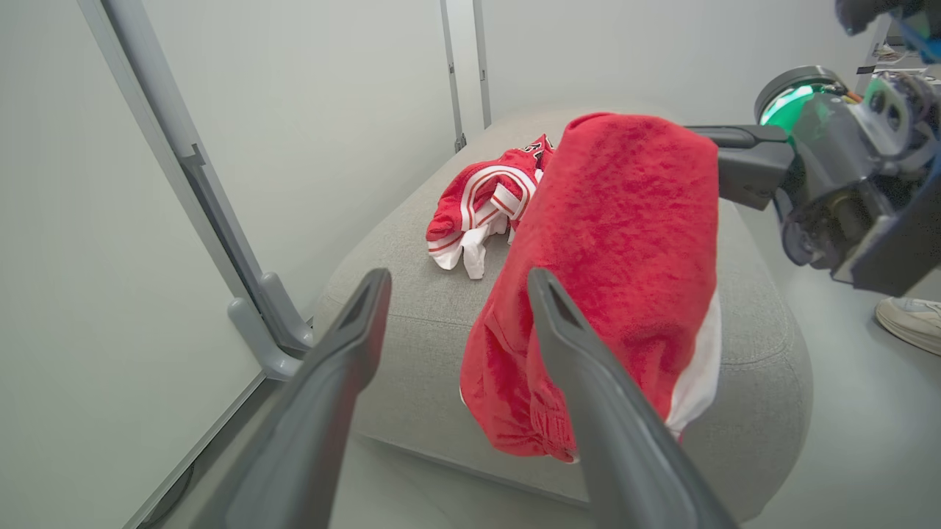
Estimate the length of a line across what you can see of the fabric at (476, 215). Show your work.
True span ≈ 15.3 cm
Edge pixels: (452, 268), (508, 149)
Apparent span = √((508 - 452)² + (268 - 149)²) = 132 px
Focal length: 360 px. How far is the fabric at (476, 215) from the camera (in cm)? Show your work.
Depth = focal length · true span / apparent span = 360 · 15.3 / 132 = 41.7 cm
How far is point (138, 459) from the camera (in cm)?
48.9
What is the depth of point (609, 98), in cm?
116.6
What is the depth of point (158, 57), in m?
0.48
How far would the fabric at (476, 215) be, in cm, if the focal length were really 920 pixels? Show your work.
Depth = focal length · true span / apparent span = 920 · 15.3 / 132 = 106.6 cm
